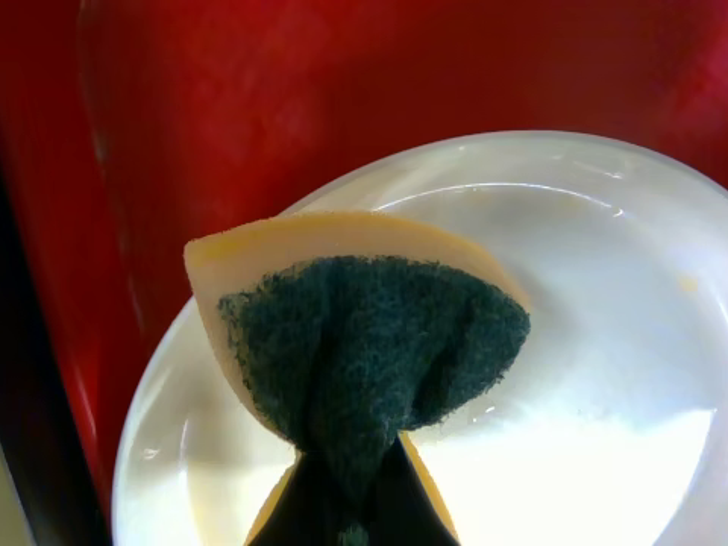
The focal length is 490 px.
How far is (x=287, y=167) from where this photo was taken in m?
0.121

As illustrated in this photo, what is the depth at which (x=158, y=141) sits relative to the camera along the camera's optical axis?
0.115 meters

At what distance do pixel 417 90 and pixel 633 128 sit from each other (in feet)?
0.196

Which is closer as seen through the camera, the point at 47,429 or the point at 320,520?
the point at 320,520

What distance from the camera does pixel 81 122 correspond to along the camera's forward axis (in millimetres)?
112

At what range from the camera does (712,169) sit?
0.136m

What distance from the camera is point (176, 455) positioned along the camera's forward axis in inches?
4.59

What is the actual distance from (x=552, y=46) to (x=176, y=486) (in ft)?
0.471

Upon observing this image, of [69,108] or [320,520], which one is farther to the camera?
[69,108]

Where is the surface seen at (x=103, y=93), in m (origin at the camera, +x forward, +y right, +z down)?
(0.112, -0.060, -0.041)

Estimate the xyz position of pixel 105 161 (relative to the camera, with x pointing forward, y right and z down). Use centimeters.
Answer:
(11.5, -6.1, -2.6)

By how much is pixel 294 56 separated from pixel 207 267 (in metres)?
0.056

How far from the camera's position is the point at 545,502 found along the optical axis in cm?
14.8

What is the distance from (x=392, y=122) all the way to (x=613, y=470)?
12.4 cm

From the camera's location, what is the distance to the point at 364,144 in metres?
0.123

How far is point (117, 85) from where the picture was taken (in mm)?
111
